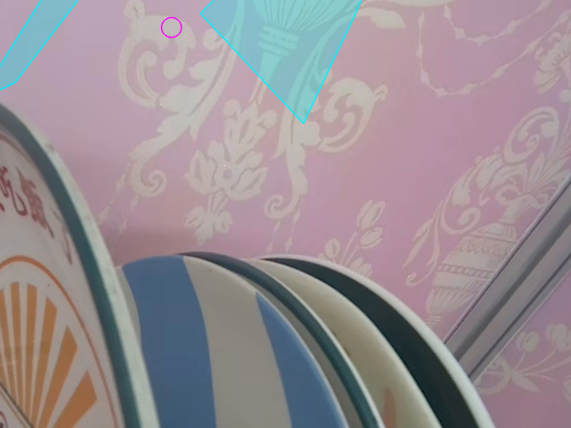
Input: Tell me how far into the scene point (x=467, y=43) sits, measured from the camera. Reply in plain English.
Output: Maybe 15.3 in.
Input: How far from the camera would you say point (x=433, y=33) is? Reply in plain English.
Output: I'd estimate 14.6 in.
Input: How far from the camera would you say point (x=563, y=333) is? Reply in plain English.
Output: Close to 20.8 in.
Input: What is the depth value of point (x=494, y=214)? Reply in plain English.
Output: 19.6 in or so.
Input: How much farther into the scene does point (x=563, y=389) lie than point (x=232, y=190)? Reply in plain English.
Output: Just about 6.3 in.
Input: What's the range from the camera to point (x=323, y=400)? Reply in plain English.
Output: I'd say 5.2 in.
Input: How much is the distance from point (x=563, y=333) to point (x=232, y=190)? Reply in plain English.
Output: Around 13.5 in.
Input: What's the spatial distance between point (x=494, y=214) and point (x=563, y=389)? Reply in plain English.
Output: Estimated: 6.4 in.
